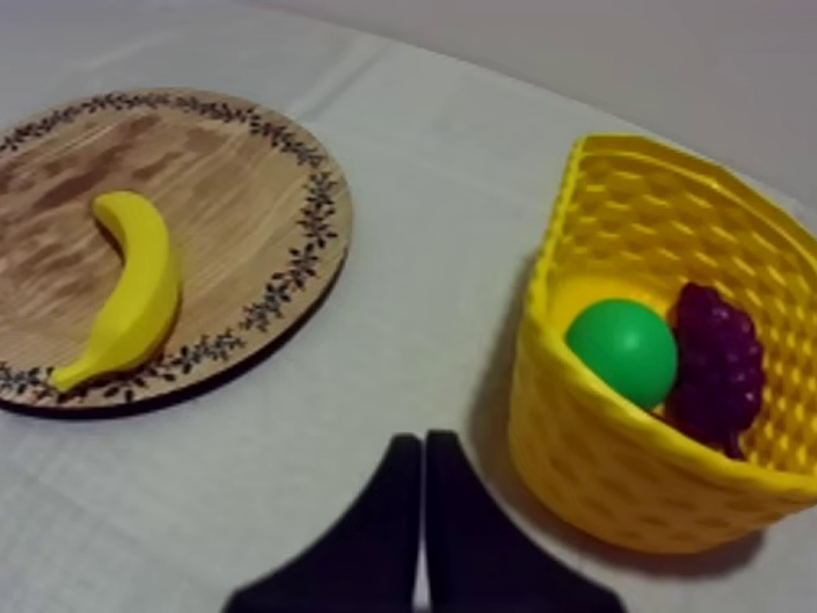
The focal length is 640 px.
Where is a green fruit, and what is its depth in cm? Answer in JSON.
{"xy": [618, 336], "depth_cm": 30.1}
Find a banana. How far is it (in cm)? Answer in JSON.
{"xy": [136, 315], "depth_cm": 27.0}
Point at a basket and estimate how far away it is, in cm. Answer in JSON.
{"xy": [661, 224], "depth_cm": 38.3}
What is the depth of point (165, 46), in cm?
51.9
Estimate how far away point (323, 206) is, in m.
0.388
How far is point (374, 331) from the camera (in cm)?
34.5
